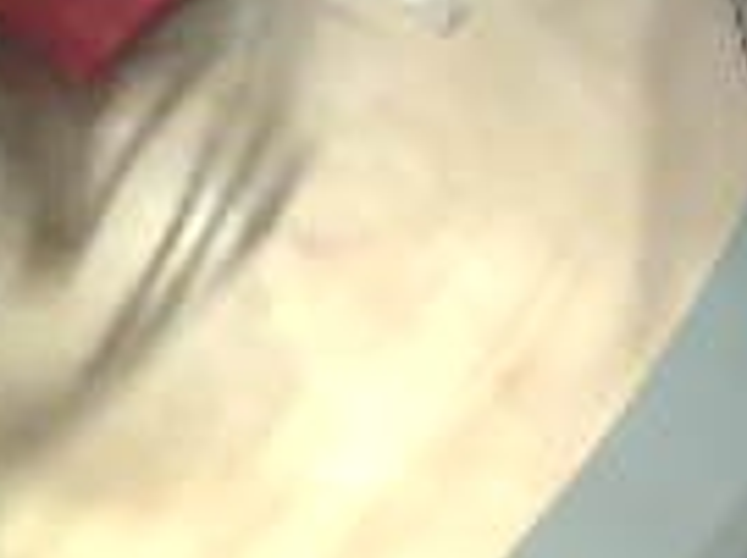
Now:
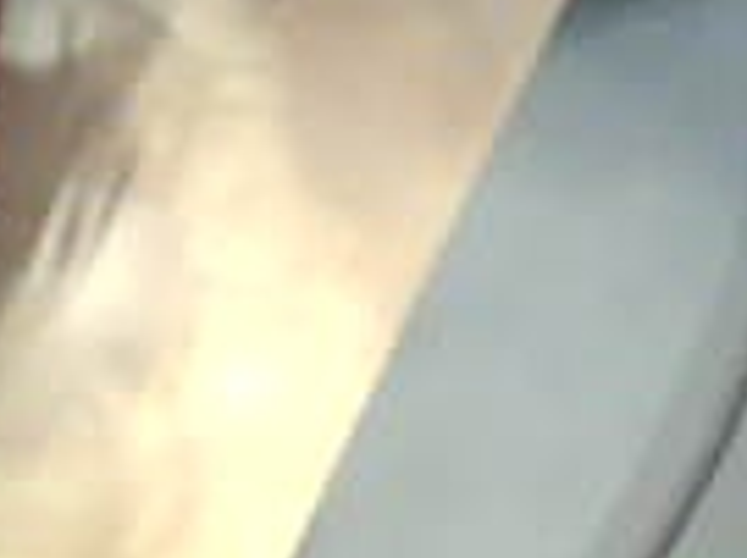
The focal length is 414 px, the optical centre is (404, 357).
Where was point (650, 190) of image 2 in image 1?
out of view
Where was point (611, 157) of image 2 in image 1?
[741, 243]
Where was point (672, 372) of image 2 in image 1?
out of view
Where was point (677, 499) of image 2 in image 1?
out of view
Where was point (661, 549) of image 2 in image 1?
out of view
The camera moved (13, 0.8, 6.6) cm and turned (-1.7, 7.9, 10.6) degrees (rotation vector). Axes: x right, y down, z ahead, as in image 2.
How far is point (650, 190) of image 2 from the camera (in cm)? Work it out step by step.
Match in image 1: out of view, so can't triangulate
Depth by eye: about 57.5 cm
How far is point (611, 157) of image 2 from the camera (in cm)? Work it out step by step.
Match in image 1: (741, 243)
Lens distortion: too large to triangulate
Depth by eye: about 62.6 cm
